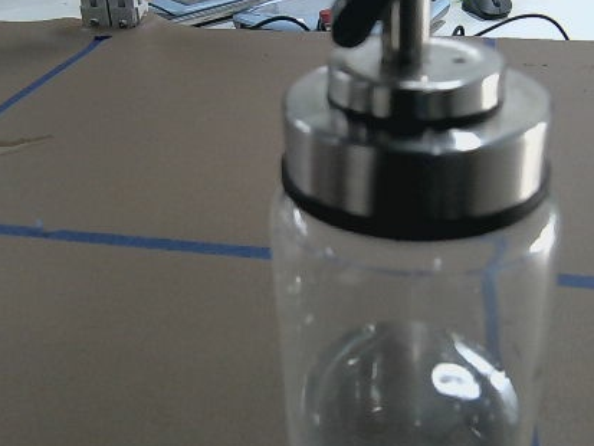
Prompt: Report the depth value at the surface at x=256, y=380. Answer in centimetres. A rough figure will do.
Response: Its depth is about 29 cm.

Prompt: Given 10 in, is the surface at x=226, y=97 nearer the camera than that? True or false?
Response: false

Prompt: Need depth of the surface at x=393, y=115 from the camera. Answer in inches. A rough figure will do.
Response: The surface at x=393, y=115 sits about 6 in away.

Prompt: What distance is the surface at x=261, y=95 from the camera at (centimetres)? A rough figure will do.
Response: The surface at x=261, y=95 sits about 56 cm away.

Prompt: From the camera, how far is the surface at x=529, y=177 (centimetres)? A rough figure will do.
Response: The camera is 18 cm from the surface at x=529, y=177.

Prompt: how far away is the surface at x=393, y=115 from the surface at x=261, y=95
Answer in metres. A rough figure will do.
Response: Somewhere around 0.41 m.

